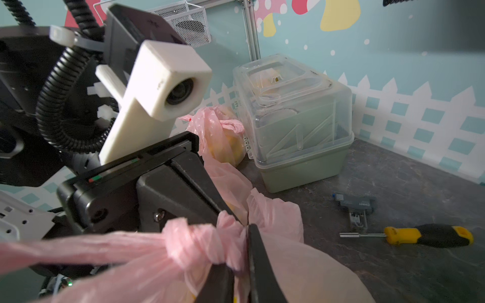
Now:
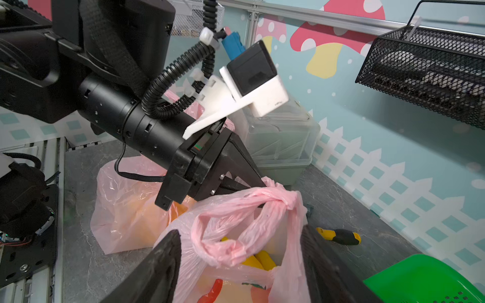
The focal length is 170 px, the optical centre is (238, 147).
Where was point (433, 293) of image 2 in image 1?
out of view
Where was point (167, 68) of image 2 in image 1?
moved
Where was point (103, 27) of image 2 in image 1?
moved
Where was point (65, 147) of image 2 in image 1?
hidden
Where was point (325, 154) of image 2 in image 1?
[379, 123]
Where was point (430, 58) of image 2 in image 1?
out of view
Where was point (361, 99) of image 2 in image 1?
[411, 29]
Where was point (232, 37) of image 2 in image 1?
moved
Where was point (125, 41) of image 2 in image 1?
moved
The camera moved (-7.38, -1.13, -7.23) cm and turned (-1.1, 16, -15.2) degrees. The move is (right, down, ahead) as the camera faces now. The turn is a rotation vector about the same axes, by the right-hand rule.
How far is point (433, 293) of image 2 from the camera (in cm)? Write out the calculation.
In image 1: out of view, so can't triangulate
Depth ~ 34.0 cm
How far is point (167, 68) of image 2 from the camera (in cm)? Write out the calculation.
In image 1: it moved, so can't triangulate
Depth ~ 11.6 cm
